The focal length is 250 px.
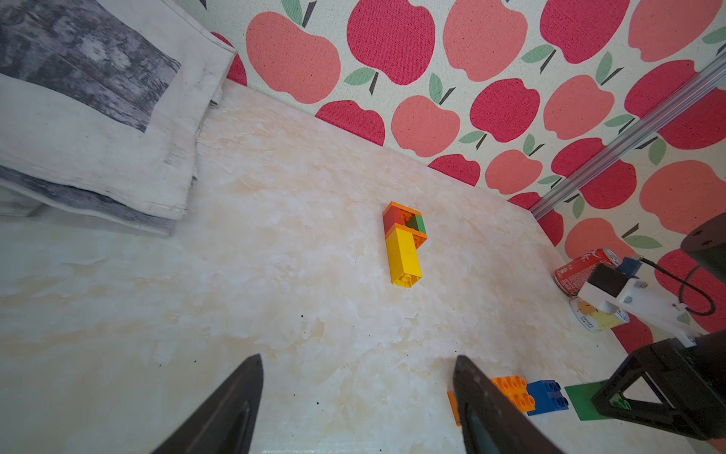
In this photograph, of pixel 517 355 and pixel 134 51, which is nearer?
pixel 134 51

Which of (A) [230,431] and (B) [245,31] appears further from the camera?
(B) [245,31]

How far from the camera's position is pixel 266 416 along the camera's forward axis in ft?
0.70

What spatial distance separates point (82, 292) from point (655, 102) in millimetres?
1142

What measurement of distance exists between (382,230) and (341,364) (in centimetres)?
21.8

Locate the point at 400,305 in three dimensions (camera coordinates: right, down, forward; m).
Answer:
(0.059, 0.108, 0.355)

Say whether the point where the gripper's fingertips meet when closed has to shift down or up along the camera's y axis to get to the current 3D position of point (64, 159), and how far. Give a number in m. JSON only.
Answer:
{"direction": "up", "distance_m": 0.100}

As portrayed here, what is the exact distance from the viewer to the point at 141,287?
228 millimetres

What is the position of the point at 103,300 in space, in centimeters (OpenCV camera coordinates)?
(-21.2, 6.1, 21.1)

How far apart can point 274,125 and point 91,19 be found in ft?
0.80

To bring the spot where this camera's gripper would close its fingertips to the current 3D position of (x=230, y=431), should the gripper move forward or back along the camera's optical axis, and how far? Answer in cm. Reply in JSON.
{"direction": "back", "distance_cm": 2.2}

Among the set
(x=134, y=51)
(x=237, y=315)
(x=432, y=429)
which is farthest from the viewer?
(x=134, y=51)

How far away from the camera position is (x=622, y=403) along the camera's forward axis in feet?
0.81

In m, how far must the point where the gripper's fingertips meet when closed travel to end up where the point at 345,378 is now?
0.20

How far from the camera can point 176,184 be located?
26.4 centimetres

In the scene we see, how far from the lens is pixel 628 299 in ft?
0.83

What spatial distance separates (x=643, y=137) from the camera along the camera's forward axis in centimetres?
68.7

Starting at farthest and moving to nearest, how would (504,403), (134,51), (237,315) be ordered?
(134,51) → (237,315) → (504,403)

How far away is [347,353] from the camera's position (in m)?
0.28

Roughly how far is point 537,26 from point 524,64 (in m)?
0.07

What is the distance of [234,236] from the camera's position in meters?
0.30

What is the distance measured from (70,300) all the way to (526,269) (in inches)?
29.05

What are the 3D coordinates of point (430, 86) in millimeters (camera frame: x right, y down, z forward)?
(157, -278, 553)

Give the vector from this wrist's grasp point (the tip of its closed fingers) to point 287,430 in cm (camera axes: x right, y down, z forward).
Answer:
(-6.0, 11.5, 12.0)

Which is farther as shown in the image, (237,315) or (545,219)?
(545,219)

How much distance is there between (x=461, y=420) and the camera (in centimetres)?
8.8

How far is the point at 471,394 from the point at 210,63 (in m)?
0.52
